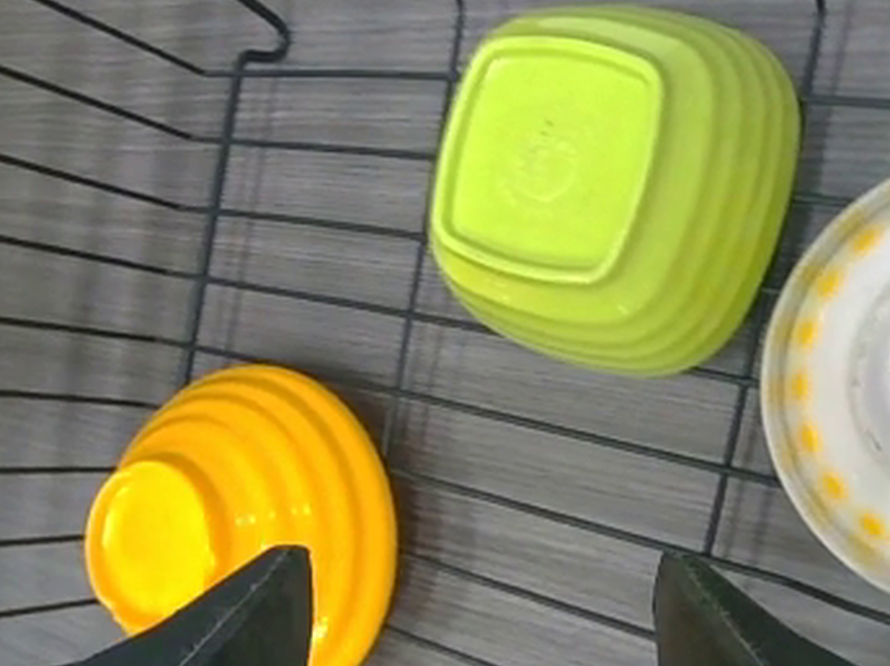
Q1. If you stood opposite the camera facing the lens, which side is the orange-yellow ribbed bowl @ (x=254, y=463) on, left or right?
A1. Right.

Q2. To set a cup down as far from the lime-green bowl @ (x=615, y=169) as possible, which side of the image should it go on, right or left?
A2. Left.

